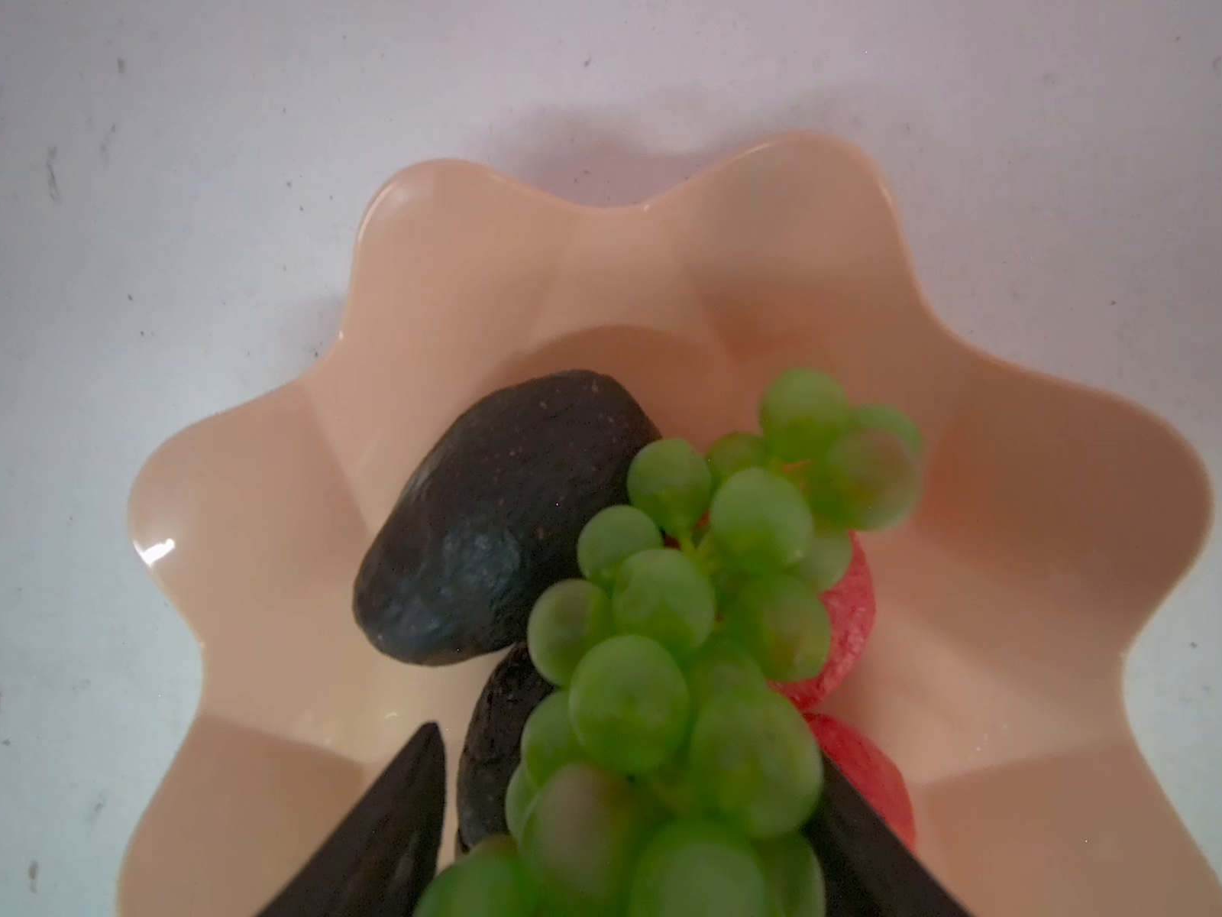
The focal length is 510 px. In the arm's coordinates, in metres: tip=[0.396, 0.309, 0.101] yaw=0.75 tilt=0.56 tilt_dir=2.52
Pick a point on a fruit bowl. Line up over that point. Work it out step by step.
Fruit bowl: pixel (728, 281)
Where the gripper would land: (629, 630)
Gap right in the image ≈ 0.031 m
Gap up in the image ≈ 0.099 m
Image right, in the arm's axes = (cos(yaw), sin(yaw)) = (cos(0.75), sin(0.75)) = (0.732, 0.682)
Image up, in the arm's axes = (-sin(yaw), cos(yaw)) = (-0.682, 0.732)
Move = gap right × image right + gap up × image up = 0.031 × (0.732, 0.682) + 0.099 × (-0.682, 0.732) = (-0.045, 0.094) m
Target = tip + move = (0.396, 0.309) + (-0.045, 0.094) = (0.351, 0.403) m
Distance to move = √((-0.045)² + 0.094²) = 0.104 m
Lined up before moving (within 0.02 m)? 0.104 ≥ 0.02, so no
